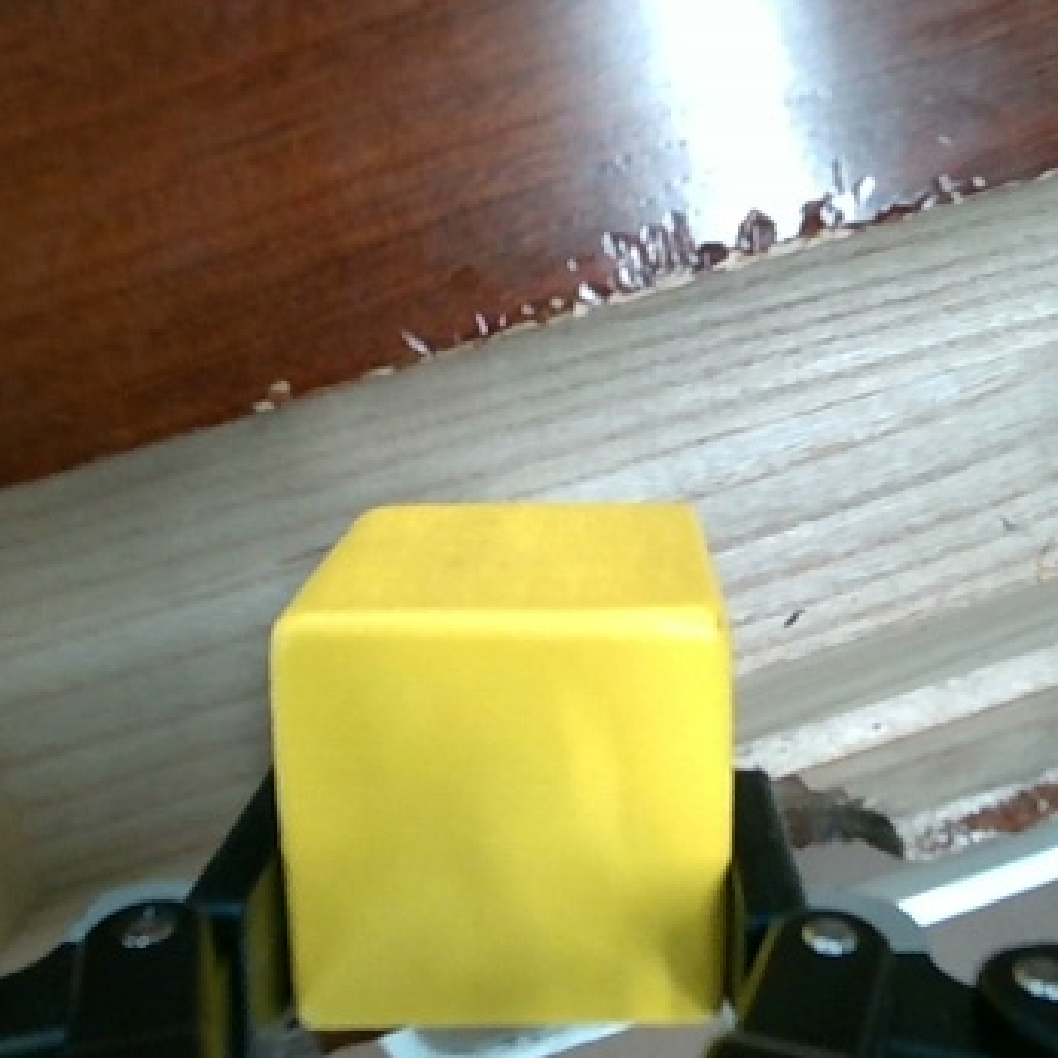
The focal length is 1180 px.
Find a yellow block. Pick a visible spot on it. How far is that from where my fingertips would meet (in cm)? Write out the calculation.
Where the fingertips would meet: at (527, 833), depth ≈ 16.4 cm
Yellow block: at (498, 675), depth ≈ 13.2 cm
Ahead = object depth − fingertip depth = 13.2 − 16.4 = -3.2 cm
Right of the fingertips ≈ -0.1 cm
Down from the fingertips ≈ -2.9 cm
Total distance = √(ahead² + right² + down²) = √((-3.2)² + (-0.1)² + (-2.9)²) = 4.3 cm
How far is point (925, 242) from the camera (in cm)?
27.7
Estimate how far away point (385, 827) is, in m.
0.13
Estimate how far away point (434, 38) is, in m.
0.17
